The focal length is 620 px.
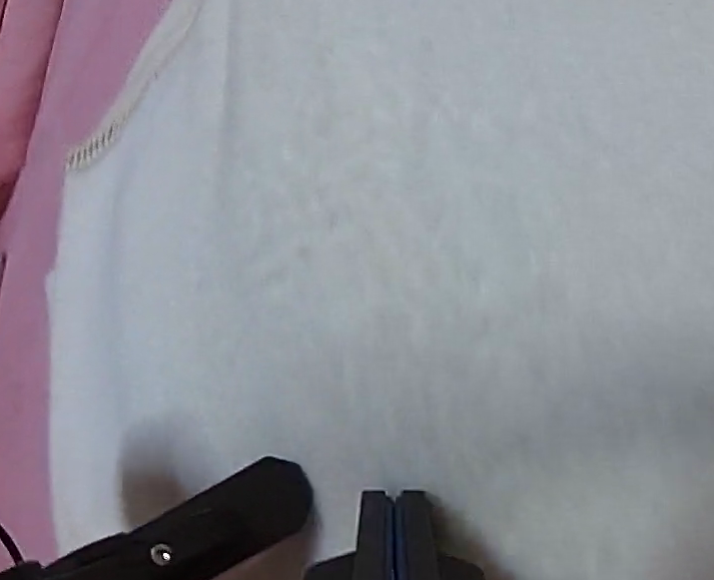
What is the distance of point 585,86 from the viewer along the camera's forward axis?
0.117m

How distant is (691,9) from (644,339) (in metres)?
0.067

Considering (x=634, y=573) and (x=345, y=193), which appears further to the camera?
(x=345, y=193)

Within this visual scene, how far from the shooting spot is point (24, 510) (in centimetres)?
59.1

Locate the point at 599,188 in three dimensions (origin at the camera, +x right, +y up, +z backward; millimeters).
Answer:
(47, 20, -112)

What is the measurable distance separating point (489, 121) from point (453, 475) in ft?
0.260

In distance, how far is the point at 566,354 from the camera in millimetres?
112

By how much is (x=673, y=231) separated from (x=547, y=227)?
27 millimetres

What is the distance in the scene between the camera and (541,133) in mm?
124

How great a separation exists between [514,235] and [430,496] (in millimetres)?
59

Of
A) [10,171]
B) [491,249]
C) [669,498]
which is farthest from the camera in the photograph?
[10,171]

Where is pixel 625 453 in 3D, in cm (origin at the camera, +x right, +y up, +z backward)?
(4.8, -2.8, -9.9)

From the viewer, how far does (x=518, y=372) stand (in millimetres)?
118

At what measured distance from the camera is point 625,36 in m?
0.111

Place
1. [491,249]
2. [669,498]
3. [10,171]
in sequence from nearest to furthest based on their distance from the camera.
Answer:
[669,498], [491,249], [10,171]

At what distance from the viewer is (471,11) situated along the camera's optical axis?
14.4cm

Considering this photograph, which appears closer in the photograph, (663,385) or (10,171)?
(663,385)

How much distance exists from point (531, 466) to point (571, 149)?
64 mm

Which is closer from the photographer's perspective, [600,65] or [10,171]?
[600,65]

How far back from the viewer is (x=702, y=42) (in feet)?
0.321

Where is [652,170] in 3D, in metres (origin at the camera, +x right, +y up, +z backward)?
(0.054, 0.023, -0.104)

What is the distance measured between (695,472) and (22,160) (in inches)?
45.57

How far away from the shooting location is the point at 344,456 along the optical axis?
0.488ft
